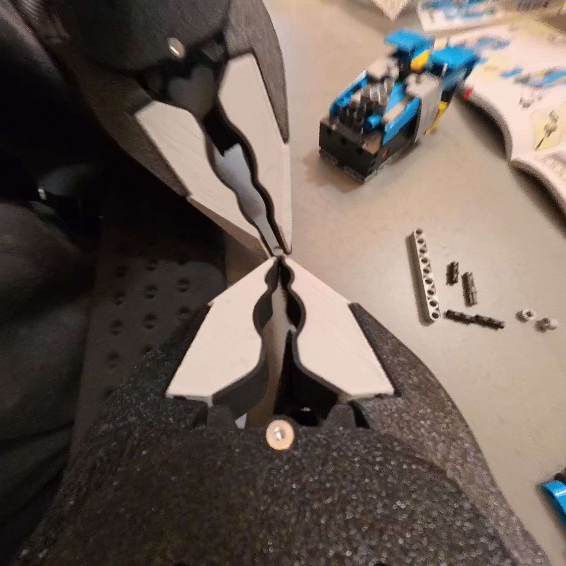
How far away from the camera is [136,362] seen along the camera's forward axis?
15.0 cm

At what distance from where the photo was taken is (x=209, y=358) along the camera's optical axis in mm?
73

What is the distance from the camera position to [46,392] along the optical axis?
0.135 m

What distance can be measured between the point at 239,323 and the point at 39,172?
0.214 m

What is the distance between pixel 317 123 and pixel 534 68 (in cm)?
20.4

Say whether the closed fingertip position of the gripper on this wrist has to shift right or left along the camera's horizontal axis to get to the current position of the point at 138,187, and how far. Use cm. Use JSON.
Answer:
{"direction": "left", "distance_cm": 12.5}

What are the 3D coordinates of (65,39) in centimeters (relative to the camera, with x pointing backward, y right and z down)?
(-9.8, -9.0, -10.1)

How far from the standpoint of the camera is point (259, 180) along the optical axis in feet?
0.441

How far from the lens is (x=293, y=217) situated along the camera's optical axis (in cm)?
20.4

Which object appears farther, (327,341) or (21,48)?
(21,48)

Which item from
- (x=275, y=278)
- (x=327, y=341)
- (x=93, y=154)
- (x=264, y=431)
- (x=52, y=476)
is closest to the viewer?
(x=264, y=431)

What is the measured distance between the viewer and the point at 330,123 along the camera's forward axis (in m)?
0.195

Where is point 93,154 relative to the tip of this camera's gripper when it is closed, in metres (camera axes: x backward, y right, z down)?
(-0.067, -0.174, -0.103)

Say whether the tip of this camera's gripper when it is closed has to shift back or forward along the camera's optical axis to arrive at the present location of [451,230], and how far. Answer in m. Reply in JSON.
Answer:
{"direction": "forward", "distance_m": 0.035}

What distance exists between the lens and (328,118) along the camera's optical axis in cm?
19.7

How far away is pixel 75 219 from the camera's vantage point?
0.625ft

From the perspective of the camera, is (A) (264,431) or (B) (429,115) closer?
(A) (264,431)

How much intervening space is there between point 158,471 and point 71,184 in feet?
0.815

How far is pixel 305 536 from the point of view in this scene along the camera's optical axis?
3.9 cm

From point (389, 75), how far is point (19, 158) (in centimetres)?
27.7

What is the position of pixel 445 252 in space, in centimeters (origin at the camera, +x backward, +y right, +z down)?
(-18.1, 12.4, -2.3)

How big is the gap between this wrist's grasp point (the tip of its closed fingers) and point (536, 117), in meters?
0.248

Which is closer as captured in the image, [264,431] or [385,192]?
[264,431]

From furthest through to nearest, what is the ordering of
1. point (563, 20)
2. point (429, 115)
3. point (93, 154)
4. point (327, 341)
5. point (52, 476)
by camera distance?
1. point (563, 20)
2. point (93, 154)
3. point (429, 115)
4. point (52, 476)
5. point (327, 341)

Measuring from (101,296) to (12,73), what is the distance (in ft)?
0.499

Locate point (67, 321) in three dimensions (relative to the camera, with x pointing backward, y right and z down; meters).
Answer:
(-0.157, -0.142, 0.025)

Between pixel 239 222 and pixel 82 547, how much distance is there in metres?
0.128
